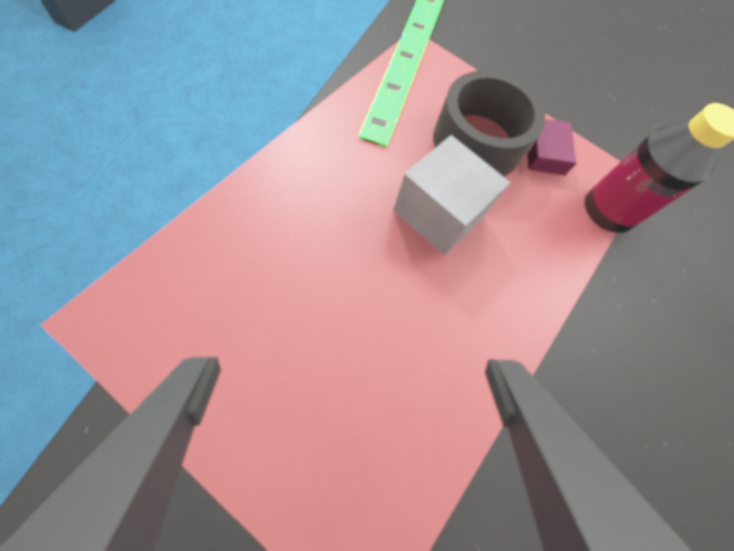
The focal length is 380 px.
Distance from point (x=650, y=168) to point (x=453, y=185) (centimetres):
16
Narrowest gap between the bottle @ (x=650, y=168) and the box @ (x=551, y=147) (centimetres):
3
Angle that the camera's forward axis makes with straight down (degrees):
24
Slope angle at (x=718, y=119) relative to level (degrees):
1
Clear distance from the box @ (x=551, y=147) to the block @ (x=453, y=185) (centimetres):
8
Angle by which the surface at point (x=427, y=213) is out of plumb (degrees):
0
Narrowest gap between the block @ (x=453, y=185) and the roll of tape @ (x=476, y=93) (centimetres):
2
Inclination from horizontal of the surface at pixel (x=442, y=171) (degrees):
0
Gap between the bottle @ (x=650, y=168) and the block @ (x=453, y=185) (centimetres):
11
